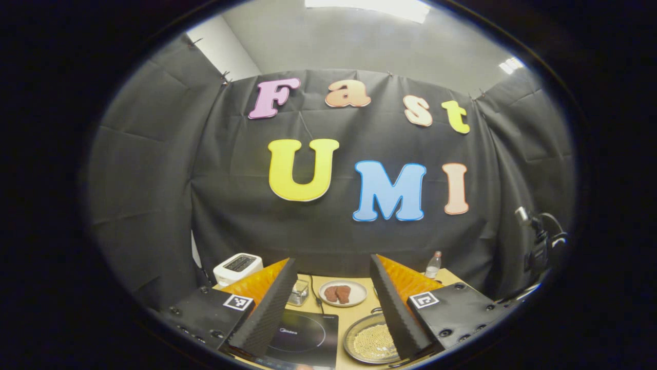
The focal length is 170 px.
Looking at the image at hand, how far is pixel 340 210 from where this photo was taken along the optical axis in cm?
78.1

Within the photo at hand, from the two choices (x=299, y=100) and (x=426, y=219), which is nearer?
(x=426, y=219)

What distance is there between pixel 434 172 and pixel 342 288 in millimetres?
814

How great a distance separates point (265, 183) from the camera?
79.3 centimetres

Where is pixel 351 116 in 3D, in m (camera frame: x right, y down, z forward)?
(0.119, -0.444, 0.819)

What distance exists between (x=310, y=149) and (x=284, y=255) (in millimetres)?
645

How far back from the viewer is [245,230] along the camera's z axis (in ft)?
2.546

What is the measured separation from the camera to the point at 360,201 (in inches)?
30.74

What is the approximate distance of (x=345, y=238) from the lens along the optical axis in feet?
2.527

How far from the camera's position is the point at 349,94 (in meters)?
0.825

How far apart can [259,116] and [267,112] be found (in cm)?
5.5

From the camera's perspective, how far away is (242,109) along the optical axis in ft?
2.745

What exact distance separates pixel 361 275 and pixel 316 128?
0.933 meters

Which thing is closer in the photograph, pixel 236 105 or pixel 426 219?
pixel 426 219

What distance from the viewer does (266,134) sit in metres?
0.825

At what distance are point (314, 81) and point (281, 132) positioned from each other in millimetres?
455

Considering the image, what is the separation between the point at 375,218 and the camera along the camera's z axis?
2.537 feet

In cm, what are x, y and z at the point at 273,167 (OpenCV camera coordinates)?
(-28.7, -11.9, 80.0)

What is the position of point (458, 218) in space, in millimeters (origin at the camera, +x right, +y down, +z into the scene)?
(749, 202, 725)

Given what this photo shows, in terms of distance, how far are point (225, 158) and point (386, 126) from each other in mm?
938

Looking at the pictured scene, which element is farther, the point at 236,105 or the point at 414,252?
the point at 236,105
